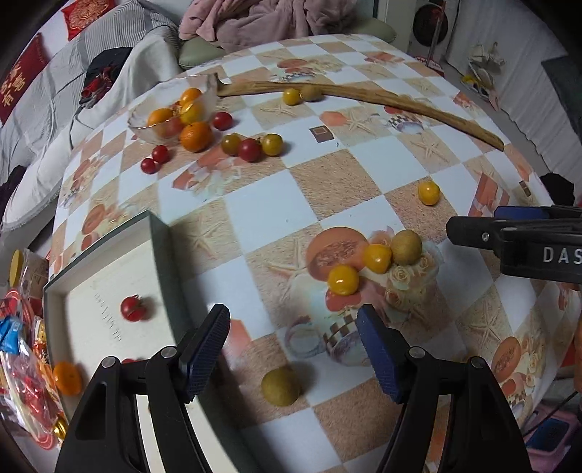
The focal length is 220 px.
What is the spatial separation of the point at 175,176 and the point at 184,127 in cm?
6.3

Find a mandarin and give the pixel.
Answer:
(196,136)

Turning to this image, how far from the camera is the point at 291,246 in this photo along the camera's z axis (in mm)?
175

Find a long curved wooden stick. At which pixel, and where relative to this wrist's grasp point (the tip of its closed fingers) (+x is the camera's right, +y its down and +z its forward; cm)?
[363,95], offset (9.2, -23.4, 10.1)

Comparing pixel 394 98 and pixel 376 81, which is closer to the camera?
pixel 394 98

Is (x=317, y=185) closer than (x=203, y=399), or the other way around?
(x=203, y=399)

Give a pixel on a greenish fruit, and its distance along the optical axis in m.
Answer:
(280, 385), 0.120 m

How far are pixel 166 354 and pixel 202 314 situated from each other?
9.4 centimetres

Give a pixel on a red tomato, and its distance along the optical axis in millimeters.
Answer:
(133, 307), 143 millimeters

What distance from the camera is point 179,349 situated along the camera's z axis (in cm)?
7.4

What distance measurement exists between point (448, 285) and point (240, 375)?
0.592 feet

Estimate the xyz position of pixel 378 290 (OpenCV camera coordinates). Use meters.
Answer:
(0.064, 0.032, 0.158)

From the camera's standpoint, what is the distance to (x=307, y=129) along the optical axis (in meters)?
0.221

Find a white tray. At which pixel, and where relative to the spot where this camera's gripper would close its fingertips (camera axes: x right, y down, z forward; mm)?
(108, 262), offset (-193, -20, 46)

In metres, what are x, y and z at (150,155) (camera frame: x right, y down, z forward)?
(-0.187, -0.123, 0.233)

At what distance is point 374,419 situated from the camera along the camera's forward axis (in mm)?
123

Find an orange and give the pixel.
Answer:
(67, 377)

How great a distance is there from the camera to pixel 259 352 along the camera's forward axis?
0.487ft

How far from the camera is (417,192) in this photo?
0.186m

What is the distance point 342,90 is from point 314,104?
4.8 centimetres

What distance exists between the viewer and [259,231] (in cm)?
18.2

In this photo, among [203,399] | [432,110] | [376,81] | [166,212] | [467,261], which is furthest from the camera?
[376,81]

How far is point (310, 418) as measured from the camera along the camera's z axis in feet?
0.420
